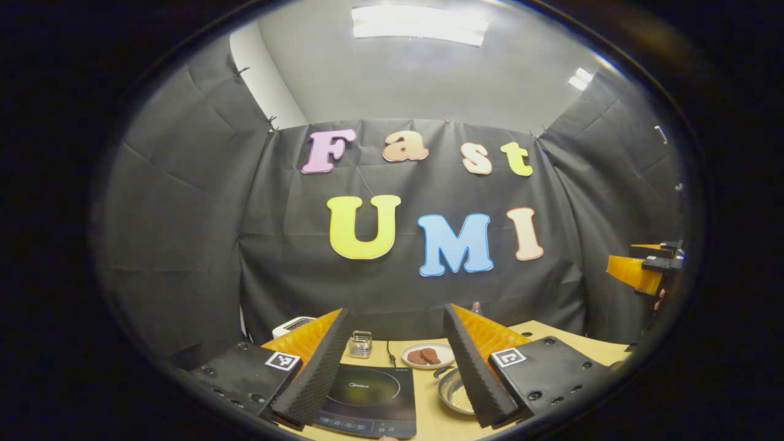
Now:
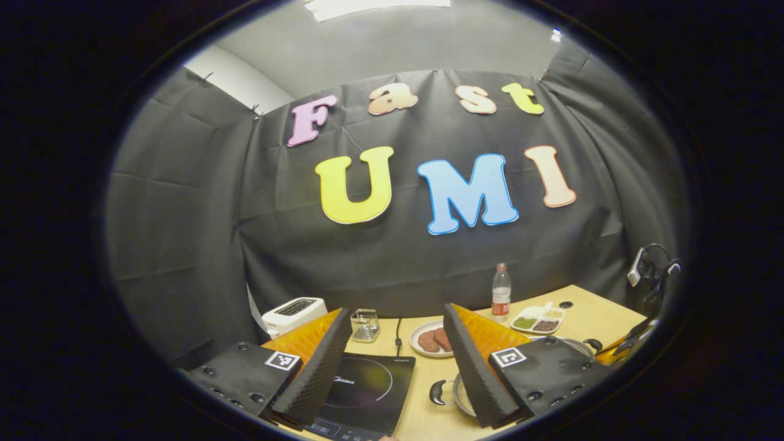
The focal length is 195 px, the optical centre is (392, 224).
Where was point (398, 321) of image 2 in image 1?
[387, 343]
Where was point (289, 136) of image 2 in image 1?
[304, 162]
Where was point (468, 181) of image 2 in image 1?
[457, 235]
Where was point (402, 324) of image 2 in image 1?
[390, 345]
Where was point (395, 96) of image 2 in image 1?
[409, 145]
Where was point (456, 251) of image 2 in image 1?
[440, 290]
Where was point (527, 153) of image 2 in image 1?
[509, 214]
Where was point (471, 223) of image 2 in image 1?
[455, 269]
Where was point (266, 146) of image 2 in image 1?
[279, 166]
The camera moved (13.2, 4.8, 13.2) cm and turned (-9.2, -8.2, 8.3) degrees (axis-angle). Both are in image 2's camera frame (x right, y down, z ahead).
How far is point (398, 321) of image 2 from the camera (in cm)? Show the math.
In image 1: (387, 343)
Lens distortion: too large to triangulate
Depth by eye ≈ 67.0 cm
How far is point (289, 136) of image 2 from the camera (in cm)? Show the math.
In image 1: (304, 162)
Lens distortion: too large to triangulate
Depth by eye ≈ 85.5 cm
